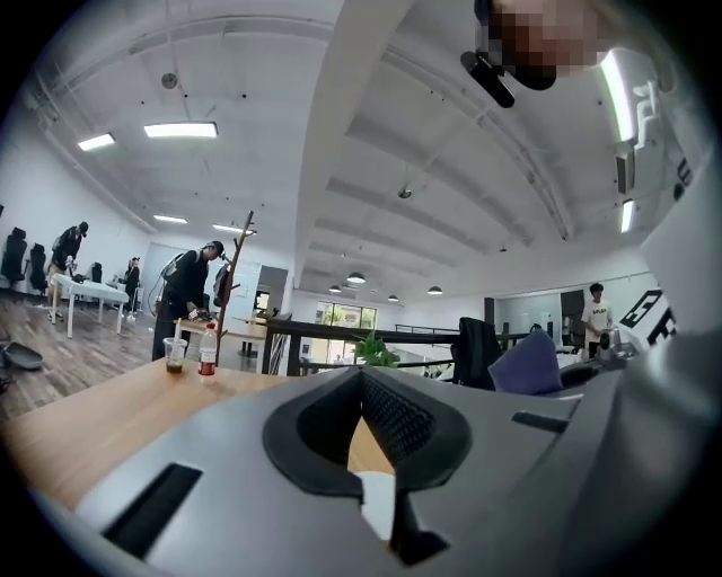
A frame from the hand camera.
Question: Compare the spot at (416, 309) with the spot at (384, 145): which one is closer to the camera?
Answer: the spot at (384, 145)

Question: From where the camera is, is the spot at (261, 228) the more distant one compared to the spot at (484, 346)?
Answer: yes

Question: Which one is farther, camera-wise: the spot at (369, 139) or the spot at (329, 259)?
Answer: the spot at (329, 259)

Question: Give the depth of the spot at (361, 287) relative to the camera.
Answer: 659 cm

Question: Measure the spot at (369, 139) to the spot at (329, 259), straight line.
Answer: 444 cm

